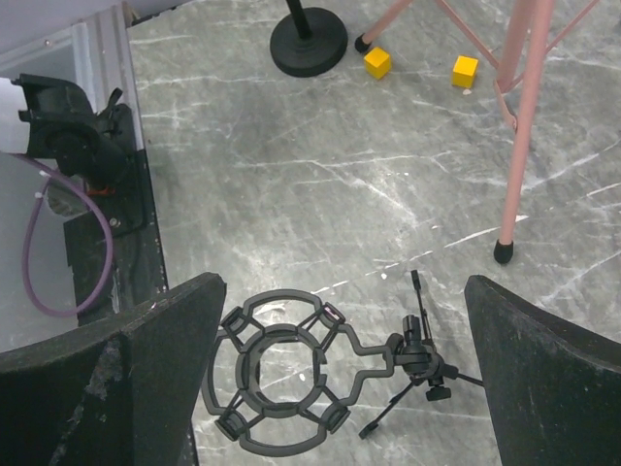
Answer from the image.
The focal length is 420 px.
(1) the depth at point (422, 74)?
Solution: 0.539 m
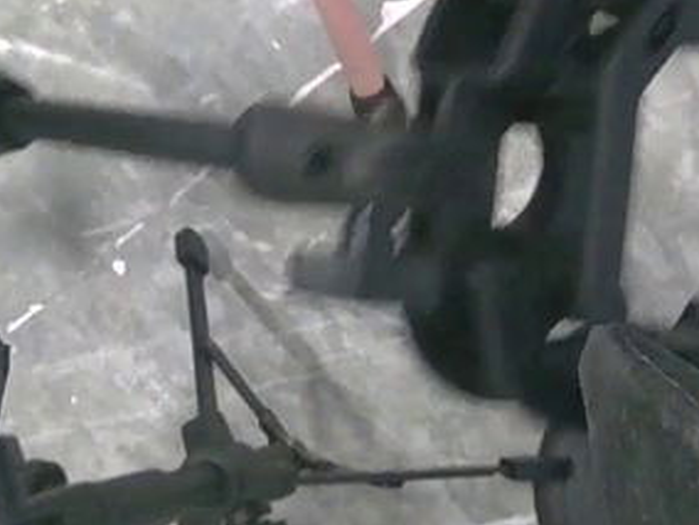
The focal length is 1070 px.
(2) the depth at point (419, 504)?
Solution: 0.435 m
